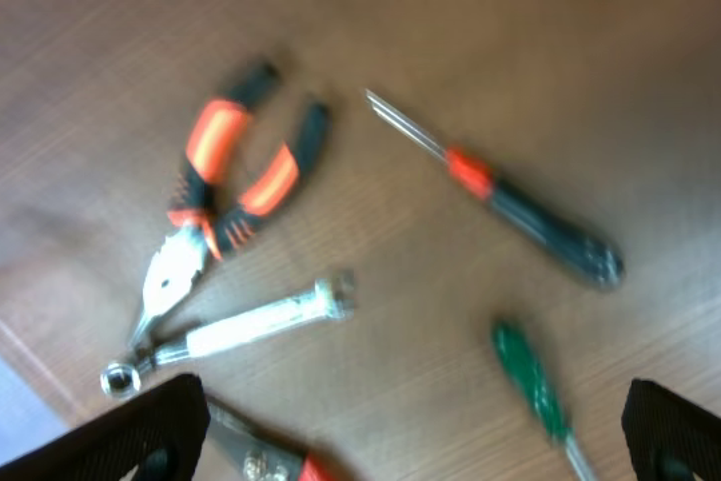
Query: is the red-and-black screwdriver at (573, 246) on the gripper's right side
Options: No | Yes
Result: Yes
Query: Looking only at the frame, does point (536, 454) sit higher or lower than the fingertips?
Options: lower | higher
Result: lower
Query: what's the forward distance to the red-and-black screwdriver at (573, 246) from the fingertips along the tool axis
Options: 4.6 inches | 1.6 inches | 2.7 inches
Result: 4.6 inches
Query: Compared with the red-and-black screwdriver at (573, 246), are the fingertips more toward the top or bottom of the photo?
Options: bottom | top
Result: bottom
